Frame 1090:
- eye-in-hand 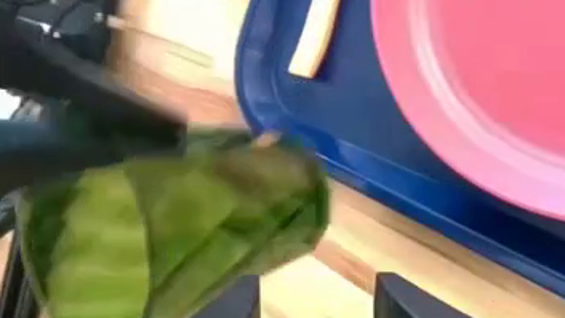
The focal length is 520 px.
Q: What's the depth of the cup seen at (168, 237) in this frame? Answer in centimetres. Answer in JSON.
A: {"estimate_cm": 16.7}
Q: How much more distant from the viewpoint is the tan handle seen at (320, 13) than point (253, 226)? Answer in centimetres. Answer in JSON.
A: {"estimate_cm": 16.3}
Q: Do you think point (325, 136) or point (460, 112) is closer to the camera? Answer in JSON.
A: {"estimate": "point (460, 112)"}
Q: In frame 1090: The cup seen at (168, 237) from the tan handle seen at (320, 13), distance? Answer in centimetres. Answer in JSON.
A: {"estimate_cm": 23.1}
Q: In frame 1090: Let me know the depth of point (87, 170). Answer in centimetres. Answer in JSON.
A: {"estimate_cm": 17.0}
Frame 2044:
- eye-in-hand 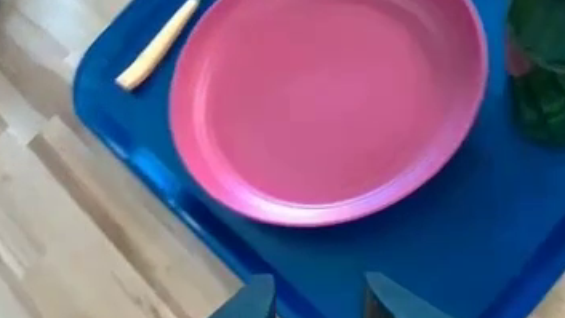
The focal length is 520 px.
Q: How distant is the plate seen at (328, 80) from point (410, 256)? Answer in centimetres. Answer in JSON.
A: {"estimate_cm": 16.2}
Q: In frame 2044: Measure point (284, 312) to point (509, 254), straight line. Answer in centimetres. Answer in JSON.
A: {"estimate_cm": 16.2}
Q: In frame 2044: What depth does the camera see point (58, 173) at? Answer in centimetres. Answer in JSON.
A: {"estimate_cm": 50.4}
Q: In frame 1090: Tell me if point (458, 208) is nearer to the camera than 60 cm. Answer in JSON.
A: {"estimate": true}
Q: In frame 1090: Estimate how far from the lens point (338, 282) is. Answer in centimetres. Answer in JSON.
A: {"estimate_cm": 33.9}
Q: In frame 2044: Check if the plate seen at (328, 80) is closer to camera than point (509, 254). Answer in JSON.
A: {"estimate": false}
